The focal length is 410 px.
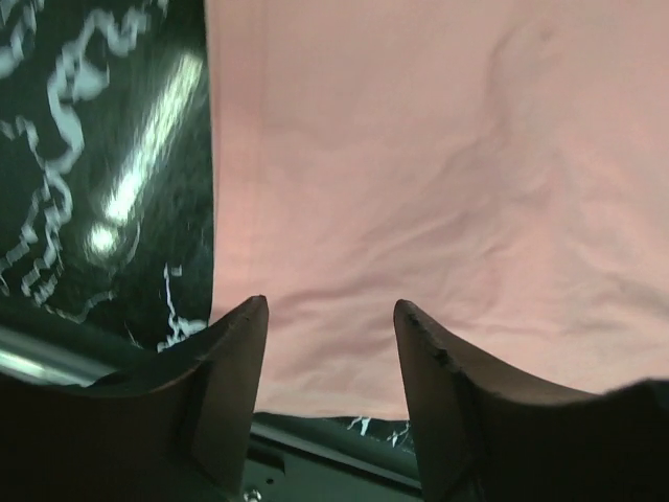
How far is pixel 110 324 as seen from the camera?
0.895 ft

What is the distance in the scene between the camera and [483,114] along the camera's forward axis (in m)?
0.26

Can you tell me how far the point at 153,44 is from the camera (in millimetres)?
216

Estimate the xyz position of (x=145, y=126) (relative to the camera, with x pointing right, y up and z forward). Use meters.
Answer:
(-0.108, 0.073, 0.230)

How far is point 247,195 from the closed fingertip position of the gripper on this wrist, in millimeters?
131

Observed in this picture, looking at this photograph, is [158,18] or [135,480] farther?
[158,18]

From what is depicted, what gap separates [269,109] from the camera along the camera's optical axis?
0.24 meters

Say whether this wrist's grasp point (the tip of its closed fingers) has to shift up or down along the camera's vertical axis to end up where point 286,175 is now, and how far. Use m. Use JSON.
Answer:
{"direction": "up", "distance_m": 0.069}

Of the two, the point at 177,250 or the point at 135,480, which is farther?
the point at 177,250

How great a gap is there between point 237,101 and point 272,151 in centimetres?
3.4

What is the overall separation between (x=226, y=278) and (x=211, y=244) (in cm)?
2.6

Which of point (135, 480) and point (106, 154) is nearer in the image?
point (135, 480)

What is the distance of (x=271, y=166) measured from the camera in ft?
0.82

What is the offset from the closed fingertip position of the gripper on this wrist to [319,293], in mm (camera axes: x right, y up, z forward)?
(-10, -8, 141)

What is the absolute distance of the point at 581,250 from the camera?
12.37 inches

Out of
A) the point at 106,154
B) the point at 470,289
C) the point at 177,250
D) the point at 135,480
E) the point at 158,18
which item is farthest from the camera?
the point at 470,289

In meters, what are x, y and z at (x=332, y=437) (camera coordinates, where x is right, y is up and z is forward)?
(-0.003, -0.157, 0.348)

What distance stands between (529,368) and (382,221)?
0.654 ft

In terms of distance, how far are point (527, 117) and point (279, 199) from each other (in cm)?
17.1

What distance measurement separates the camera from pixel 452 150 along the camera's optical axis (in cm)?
26.6

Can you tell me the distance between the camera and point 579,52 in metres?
0.26

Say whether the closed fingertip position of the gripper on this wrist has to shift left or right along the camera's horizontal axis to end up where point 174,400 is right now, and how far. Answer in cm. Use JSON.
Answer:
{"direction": "left", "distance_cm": 2.5}

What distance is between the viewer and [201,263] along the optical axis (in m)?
0.27

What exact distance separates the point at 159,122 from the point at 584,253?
1.037 ft

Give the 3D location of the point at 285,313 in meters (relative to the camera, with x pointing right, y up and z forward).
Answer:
(-0.036, -0.042, 0.292)

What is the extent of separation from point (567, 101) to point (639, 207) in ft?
0.35

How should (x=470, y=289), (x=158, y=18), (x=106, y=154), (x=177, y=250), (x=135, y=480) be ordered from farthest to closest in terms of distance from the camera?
(x=470, y=289) → (x=177, y=250) → (x=106, y=154) → (x=158, y=18) → (x=135, y=480)
